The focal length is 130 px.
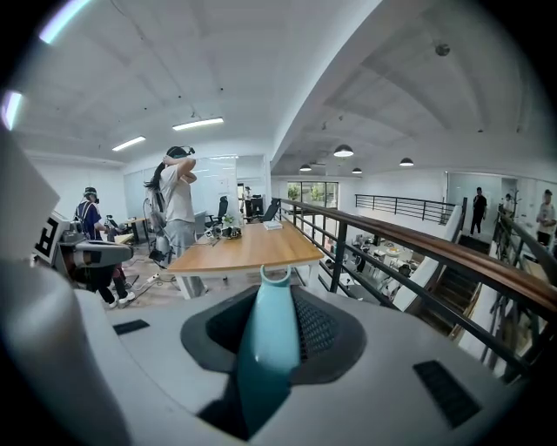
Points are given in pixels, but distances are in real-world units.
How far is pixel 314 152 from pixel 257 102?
396.8 cm

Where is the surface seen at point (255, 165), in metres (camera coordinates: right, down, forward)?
(-0.946, -2.566, 5.738)

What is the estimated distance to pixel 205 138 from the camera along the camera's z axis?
10.961 feet

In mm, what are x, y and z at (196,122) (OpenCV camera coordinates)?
(-1753, -2188, 2223)

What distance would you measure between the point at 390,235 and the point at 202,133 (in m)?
4.768

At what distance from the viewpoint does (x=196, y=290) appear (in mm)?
1187

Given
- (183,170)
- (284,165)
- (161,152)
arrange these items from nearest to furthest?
1. (183,170)
2. (161,152)
3. (284,165)

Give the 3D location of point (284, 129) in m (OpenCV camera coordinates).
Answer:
(0.145, -1.661, 2.080)

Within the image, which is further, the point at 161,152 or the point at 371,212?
the point at 371,212

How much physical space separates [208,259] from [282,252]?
50.4cm

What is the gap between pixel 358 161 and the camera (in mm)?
5591

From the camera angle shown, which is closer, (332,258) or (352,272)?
(352,272)

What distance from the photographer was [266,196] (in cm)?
413.4

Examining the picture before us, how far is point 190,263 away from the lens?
2.457 ft

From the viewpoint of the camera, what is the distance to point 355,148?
4.969 m

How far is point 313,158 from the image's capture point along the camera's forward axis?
237.38 inches

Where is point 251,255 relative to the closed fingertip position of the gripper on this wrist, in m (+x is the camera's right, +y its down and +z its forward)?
(-0.153, 0.171, 0.742)

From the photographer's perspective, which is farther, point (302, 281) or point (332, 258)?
point (302, 281)

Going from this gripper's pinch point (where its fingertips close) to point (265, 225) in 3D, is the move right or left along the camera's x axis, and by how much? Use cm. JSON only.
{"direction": "left", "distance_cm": 10.9}

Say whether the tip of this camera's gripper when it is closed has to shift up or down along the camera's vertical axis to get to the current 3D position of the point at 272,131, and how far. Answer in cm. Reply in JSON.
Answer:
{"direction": "up", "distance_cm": 262.2}

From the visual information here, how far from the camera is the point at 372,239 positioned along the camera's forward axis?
7.994 m

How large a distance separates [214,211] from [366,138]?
615.3 centimetres

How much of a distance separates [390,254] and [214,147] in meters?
9.211

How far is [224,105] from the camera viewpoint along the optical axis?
261.8cm

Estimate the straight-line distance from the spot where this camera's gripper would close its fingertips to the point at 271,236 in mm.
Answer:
1085

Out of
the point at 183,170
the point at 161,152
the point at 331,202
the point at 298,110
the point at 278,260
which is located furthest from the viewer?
the point at 331,202

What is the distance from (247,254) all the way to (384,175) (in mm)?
7363
